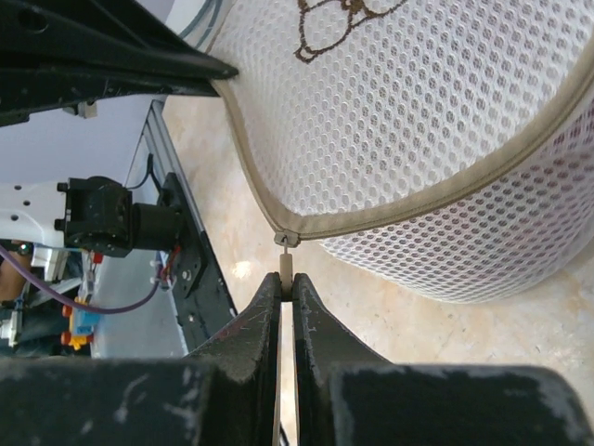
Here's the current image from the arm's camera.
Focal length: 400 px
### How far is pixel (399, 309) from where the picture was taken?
0.26 meters

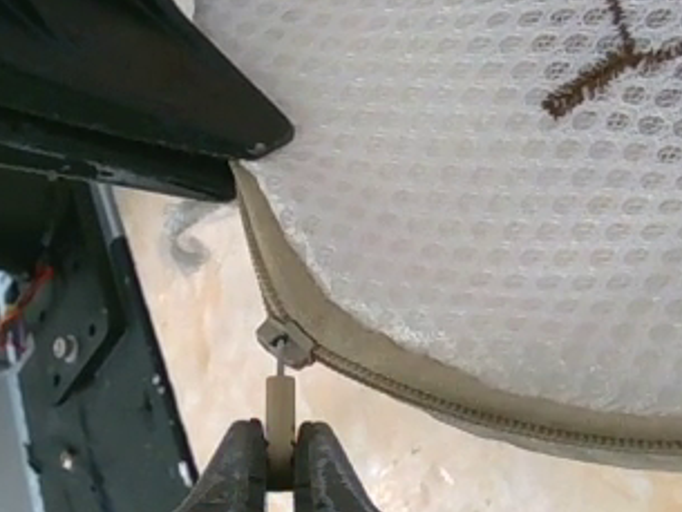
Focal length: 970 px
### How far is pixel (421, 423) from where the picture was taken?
0.30 meters

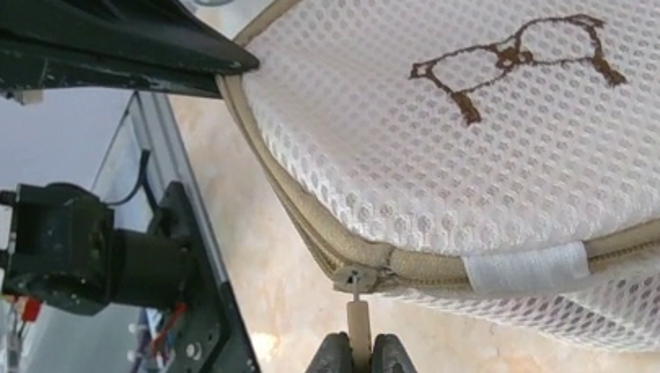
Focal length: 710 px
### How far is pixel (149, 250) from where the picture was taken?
0.58 meters

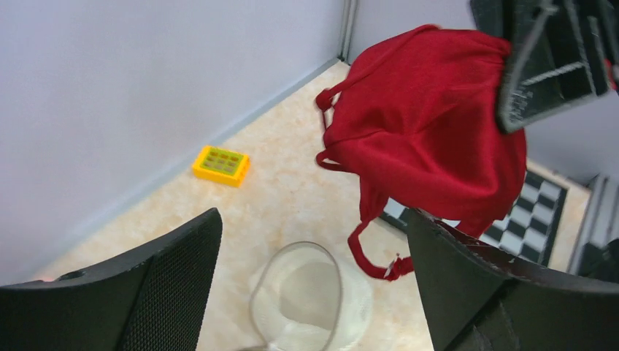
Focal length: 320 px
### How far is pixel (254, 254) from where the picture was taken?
0.56 meters

